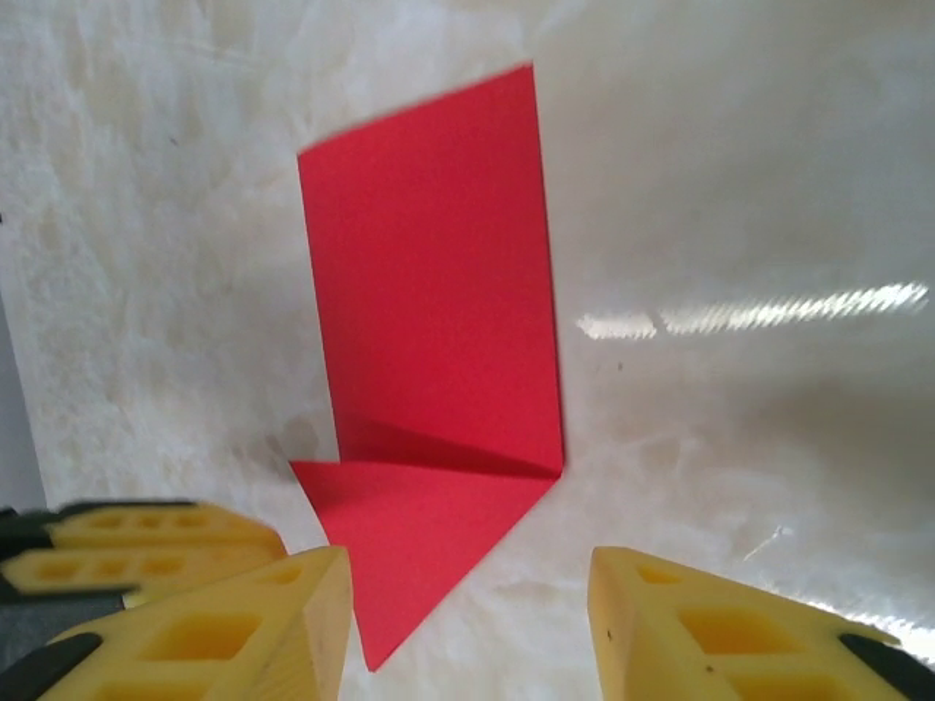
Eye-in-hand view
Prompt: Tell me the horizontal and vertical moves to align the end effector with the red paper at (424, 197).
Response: Left by 1 cm / up by 4 cm.

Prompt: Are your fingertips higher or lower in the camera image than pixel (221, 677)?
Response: Higher.

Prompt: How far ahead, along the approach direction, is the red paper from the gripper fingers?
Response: 9 cm.

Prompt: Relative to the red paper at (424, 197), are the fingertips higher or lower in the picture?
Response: Lower.

